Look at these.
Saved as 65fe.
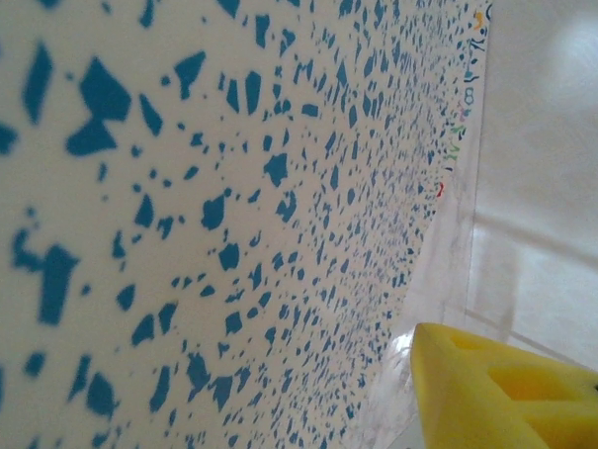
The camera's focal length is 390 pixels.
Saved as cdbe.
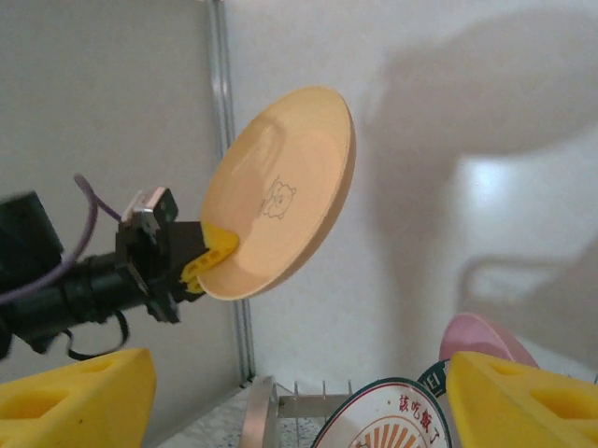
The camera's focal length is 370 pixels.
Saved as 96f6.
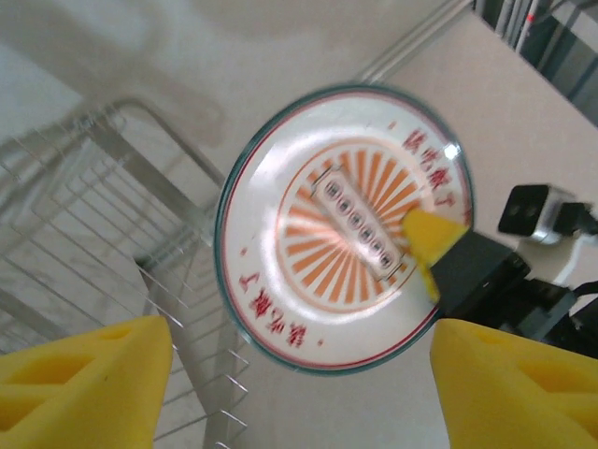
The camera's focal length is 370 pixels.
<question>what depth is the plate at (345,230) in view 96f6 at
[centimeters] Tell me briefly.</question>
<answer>About 23.3 cm.</answer>
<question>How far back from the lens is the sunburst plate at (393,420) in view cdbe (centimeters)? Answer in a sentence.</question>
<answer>I'd estimate 31.2 cm.</answer>
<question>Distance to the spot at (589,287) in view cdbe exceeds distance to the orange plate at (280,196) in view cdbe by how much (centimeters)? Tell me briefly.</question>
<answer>Looks like 10.0 cm.</answer>
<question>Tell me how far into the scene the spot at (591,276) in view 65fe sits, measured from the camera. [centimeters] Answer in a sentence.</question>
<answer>It's roughly 37.7 cm from the lens.</answer>
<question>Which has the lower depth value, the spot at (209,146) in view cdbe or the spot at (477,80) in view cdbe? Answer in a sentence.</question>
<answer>The spot at (477,80) in view cdbe is the nearer one.</answer>
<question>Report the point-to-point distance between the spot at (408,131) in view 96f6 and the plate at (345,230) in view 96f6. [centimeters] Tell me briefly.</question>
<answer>roughly 7.2 cm</answer>
